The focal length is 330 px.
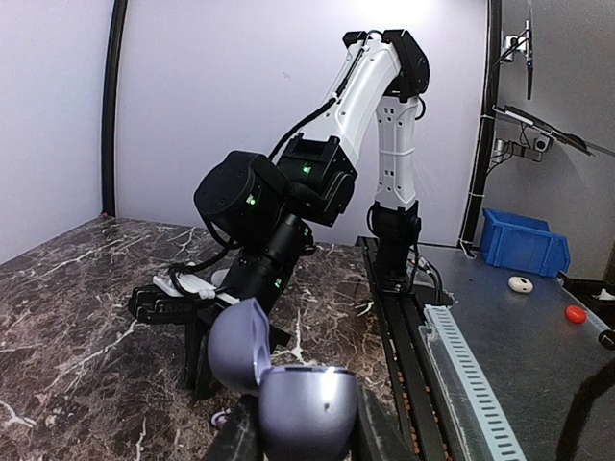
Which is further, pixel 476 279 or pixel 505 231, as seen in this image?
pixel 505 231

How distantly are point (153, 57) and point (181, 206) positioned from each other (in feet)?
1.419

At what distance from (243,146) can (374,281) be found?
1.541 feet

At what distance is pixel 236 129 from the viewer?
79.8 centimetres

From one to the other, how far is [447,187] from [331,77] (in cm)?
40.4

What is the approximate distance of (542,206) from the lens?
37.29 inches

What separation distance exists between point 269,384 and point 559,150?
1266 mm

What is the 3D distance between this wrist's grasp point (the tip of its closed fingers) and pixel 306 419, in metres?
0.024

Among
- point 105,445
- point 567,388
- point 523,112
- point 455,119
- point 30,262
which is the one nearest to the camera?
point 105,445

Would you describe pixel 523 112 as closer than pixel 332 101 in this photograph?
No

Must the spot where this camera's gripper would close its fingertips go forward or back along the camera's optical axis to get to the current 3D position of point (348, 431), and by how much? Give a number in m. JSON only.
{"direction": "back", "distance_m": 0.020}

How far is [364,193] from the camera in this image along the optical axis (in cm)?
81.9

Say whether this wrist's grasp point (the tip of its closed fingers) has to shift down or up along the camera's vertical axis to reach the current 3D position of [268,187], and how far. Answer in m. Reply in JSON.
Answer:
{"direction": "up", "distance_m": 0.092}

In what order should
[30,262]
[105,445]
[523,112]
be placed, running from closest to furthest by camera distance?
[105,445] < [30,262] < [523,112]

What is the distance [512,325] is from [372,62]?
459 mm

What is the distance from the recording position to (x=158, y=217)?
89.2 centimetres

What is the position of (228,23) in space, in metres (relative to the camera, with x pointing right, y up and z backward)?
(-0.183, 0.534, -0.714)

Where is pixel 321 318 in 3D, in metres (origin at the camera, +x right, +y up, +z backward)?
(0.031, -0.124, -0.465)

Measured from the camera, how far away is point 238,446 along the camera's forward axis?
0.209 ft

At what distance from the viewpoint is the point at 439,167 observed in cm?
77.6

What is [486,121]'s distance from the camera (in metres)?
0.706

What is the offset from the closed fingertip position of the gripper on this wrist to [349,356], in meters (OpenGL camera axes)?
(0.059, -0.099, -0.292)

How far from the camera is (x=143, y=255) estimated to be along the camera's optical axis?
59.7 centimetres

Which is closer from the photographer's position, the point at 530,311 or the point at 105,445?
the point at 105,445

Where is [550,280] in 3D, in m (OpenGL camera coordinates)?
(0.616, -0.119, -0.643)

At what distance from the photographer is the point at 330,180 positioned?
32.1cm

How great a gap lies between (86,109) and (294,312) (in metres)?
0.756
